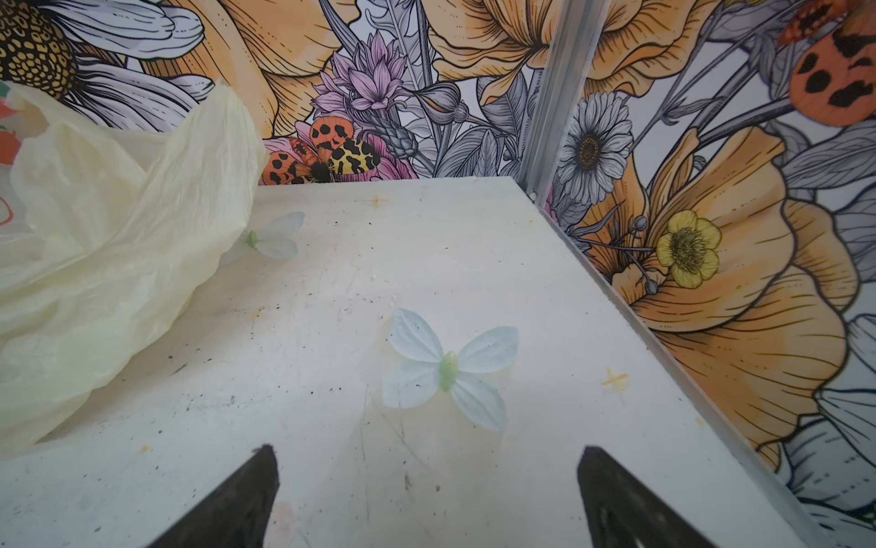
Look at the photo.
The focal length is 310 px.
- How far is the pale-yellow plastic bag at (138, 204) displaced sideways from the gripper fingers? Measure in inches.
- 6.0 in left
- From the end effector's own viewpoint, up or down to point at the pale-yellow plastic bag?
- Up
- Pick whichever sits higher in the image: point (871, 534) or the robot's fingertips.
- The robot's fingertips
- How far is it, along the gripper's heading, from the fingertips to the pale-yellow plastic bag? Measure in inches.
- 4.2 in
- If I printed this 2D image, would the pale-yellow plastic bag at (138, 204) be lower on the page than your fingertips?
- No
